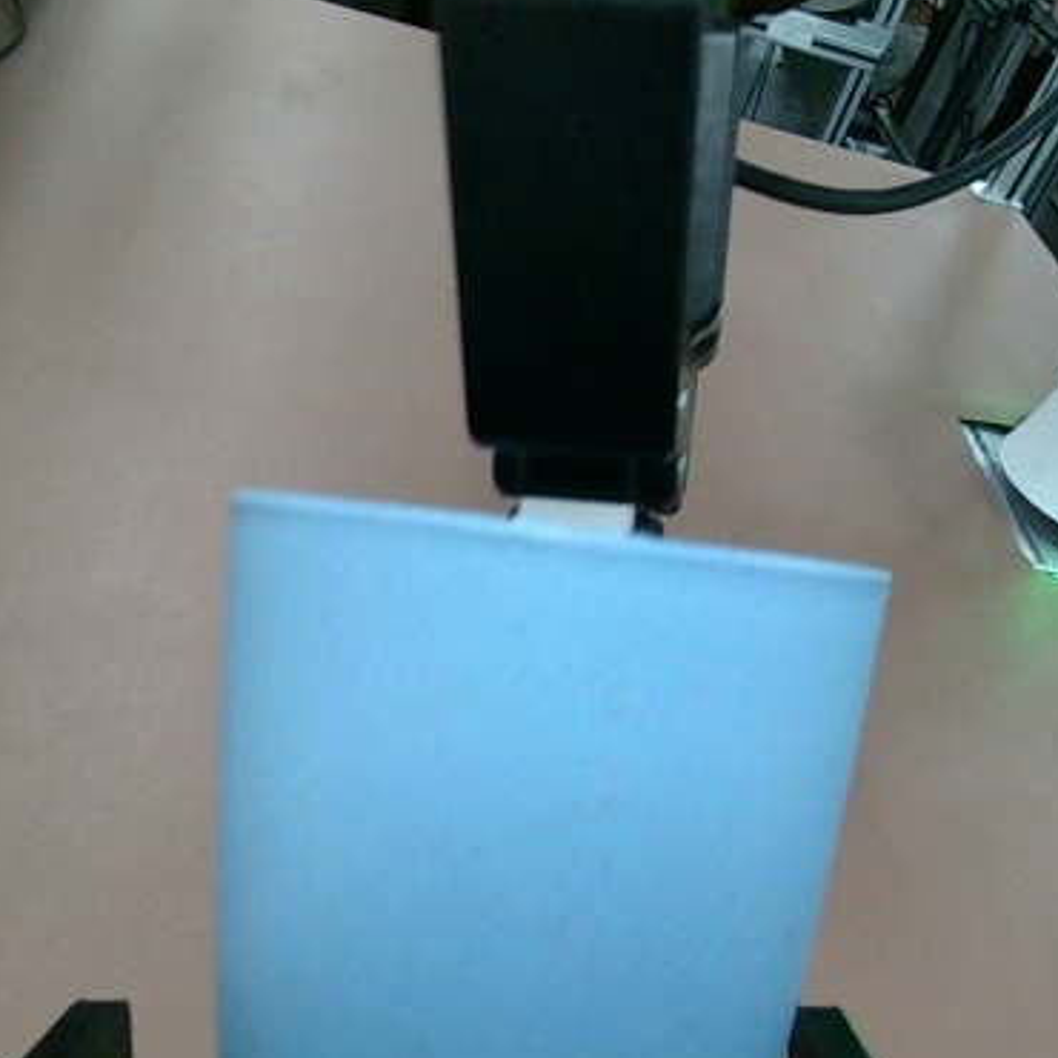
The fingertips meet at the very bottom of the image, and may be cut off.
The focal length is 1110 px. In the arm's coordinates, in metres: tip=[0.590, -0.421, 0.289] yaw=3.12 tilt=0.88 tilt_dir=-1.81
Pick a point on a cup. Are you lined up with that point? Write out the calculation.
Cup: at (541, 882)
Where the gripper would land if lowered vertically: (465, 1026)
Error right in the image ~ 0.000 m
Error up in the image ~ -0.001 m
Image right, in the arm's axes = (cos(yaw), sin(yaw)) = (cos(3.12), sin(3.12)) = (-1.000, 0.022)
Image up, in the arm's axes = (-sin(yaw), cos(yaw)) = (-0.022, -1.000)
Move = error right * image right + error up * image up = 0.000 * (-1.000, 0.022) + (-0.001) * (-0.022, -1.000) = (0.000, 0.001) m
Goal = tip + move = (0.590, -0.421) + (0.000, 0.001) = (0.590, -0.420) m
Distance to move = sqrt(0.000**2 + 0.001**2) = 0.001 m
Lined up (within 0.02 m)? 0.001 < 0.02, so yes
